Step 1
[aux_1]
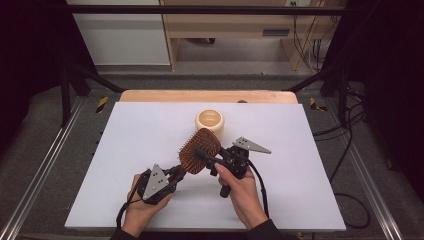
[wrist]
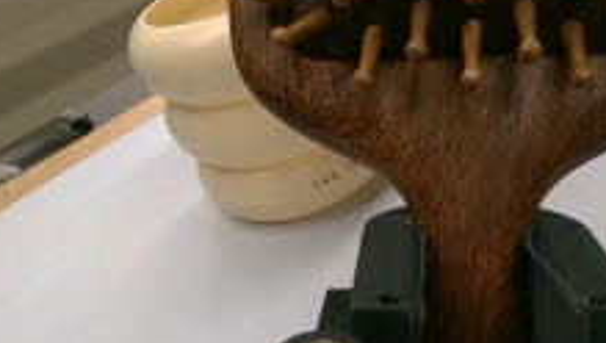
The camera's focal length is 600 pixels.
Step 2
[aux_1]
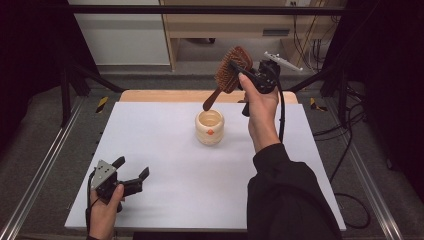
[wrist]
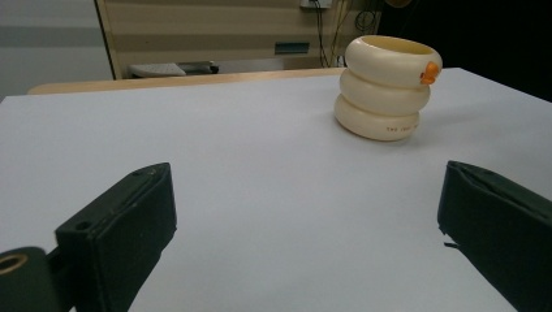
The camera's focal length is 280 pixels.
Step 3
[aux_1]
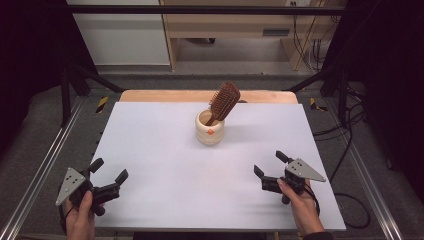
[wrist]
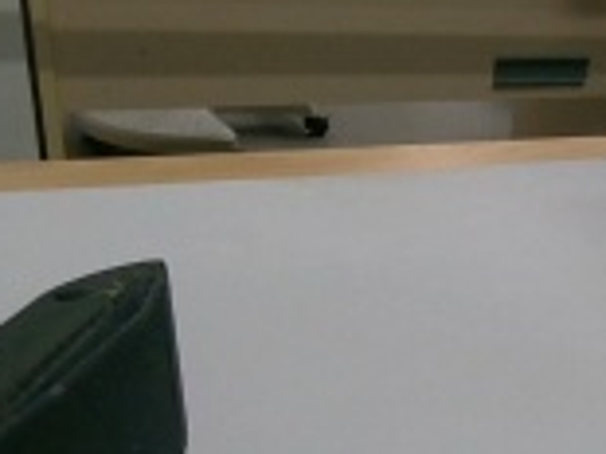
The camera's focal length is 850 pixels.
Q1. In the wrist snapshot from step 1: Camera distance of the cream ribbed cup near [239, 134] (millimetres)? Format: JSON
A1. {"result_mm": 262}

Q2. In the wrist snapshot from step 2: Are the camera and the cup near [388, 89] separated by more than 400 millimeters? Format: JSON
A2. {"result": false}

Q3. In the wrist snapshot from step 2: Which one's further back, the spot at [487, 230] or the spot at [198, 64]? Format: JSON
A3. {"result": "spot at [198, 64]"}

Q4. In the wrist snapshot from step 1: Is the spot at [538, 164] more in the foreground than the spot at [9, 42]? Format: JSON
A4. {"result": true}

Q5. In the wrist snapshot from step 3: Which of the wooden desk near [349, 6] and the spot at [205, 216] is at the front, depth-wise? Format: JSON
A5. {"result": "spot at [205, 216]"}

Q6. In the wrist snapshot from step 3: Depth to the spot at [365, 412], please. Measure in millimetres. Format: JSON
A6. {"result_mm": 291}

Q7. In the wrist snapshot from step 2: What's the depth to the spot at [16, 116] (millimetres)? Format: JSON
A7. {"result_mm": 300}

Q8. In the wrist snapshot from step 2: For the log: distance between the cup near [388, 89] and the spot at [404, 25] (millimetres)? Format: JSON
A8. {"result_mm": 1256}

